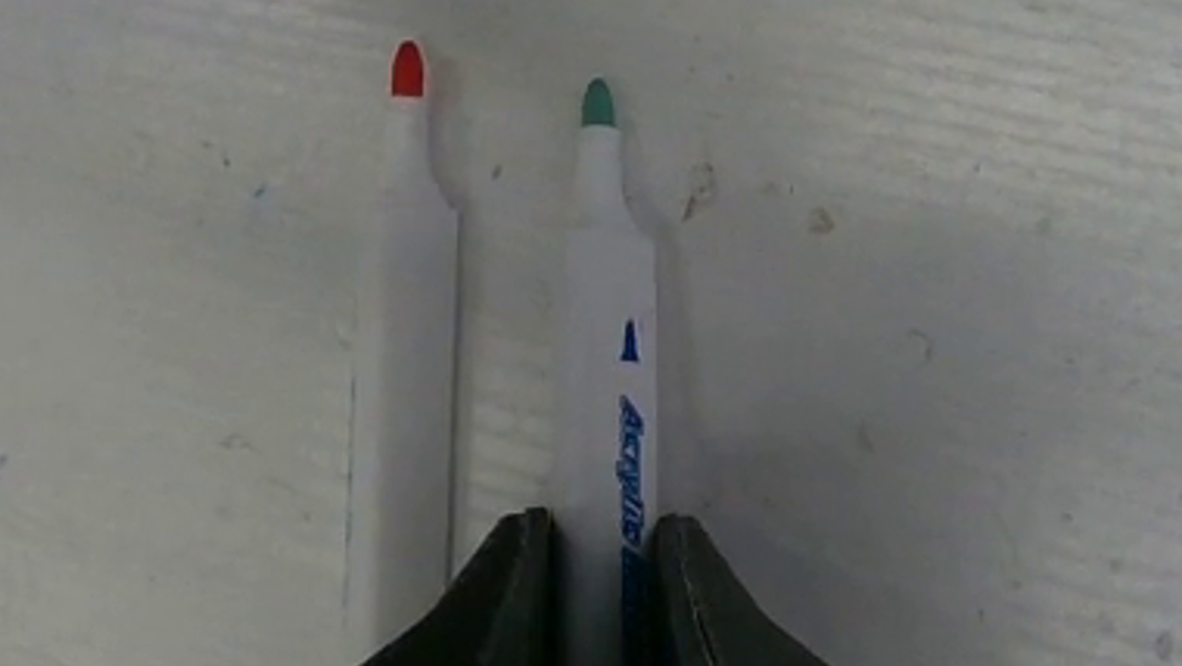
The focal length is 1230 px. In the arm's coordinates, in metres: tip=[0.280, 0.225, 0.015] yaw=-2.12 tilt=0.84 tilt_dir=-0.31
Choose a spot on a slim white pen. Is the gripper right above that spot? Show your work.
Slim white pen: pixel (405, 334)
Where the gripper would land: (601, 499)
Offset right in the picture ≈ -0.027 m
Offset up in the picture ≈ 0.020 m
Picture right, in the arm's axes = (cos(yaw), sin(yaw)) = (cos(-2.12), sin(-2.12)) = (-0.522, -0.853)
Picture up, in the arm's axes = (-sin(yaw), cos(yaw)) = (0.853, -0.522)
Move = offset right × picture right + offset up × picture up = -0.027 × (-0.522, -0.853) + 0.020 × (0.853, -0.522) = (0.031, 0.013) m
New position = tip + move = (0.280, 0.225) + (0.031, 0.013) = (0.311, 0.238) m
Distance to move = √(0.031² + 0.013²) = 0.034 m
Lined up (within 0.02 m)? 0.034 ≥ 0.02, so no
